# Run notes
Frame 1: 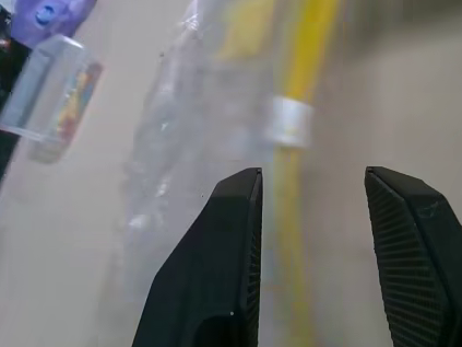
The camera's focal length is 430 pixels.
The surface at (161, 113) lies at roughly 26.4cm from the camera.
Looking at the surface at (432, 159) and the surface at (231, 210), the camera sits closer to the surface at (231, 210).
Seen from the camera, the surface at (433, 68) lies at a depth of 13.8cm.
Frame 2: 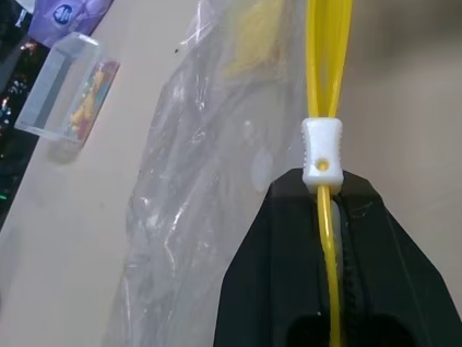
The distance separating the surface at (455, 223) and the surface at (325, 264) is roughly 5.9cm.
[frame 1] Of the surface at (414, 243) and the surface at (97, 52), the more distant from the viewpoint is the surface at (97, 52).
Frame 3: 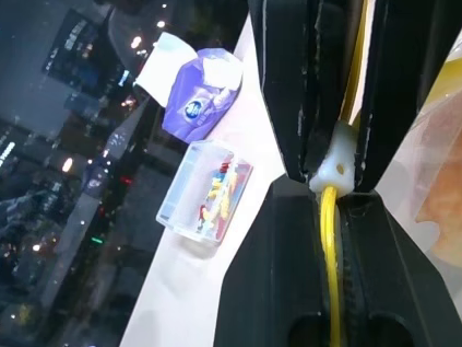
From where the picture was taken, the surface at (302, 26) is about 6.1cm away.
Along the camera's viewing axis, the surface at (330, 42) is 6.2cm out.
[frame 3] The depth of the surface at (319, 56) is 6.3cm.
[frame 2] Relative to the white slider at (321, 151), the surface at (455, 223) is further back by 2.6cm.
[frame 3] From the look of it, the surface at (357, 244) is 6.5cm from the camera.
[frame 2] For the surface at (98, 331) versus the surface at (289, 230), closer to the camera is the surface at (289, 230).
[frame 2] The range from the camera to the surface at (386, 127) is 13.4cm.
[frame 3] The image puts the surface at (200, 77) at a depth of 56.8cm.
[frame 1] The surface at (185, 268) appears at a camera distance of 6.9cm.
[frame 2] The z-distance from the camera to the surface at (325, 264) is 6.6cm.
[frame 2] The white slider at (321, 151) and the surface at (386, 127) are 6.3cm apart.
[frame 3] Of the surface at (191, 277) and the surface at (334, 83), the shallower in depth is the surface at (334, 83).
